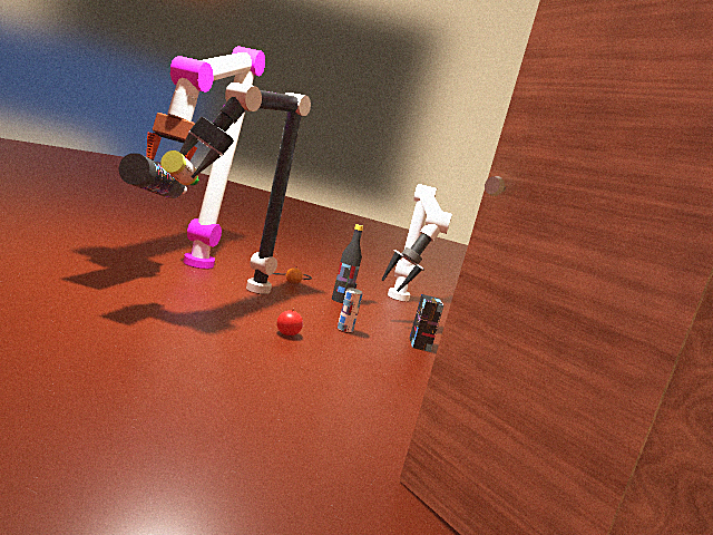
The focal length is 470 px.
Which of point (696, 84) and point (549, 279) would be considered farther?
point (549, 279)

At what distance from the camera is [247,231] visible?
2856mm

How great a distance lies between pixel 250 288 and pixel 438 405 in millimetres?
1037

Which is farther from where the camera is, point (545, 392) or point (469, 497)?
point (469, 497)

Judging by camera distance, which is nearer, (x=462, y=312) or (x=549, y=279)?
(x=549, y=279)

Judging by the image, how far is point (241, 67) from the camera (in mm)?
1646

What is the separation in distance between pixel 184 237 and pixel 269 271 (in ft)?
2.645

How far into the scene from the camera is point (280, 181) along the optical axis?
61.56 inches

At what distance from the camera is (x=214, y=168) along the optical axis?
5.720 feet

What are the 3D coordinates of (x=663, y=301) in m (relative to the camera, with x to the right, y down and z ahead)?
(0.338, 0.037, 0.513)

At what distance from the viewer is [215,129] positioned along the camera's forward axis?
1.213 m

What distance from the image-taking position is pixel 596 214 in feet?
1.868

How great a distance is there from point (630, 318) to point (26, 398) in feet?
2.914

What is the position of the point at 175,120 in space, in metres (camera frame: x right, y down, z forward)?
(-0.550, -0.445, 1.413)

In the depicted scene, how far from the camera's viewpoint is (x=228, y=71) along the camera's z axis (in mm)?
1578

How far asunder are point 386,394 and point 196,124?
0.841 meters

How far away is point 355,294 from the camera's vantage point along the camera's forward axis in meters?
1.422

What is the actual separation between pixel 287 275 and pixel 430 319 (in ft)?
2.161

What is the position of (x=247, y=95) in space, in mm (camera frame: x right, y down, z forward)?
(-283, -448, 1211)

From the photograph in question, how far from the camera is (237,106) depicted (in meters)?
1.222

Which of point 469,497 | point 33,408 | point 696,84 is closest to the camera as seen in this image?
point 696,84

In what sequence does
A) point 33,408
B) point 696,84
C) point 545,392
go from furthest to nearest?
1. point 33,408
2. point 545,392
3. point 696,84

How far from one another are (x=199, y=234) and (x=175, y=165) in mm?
619
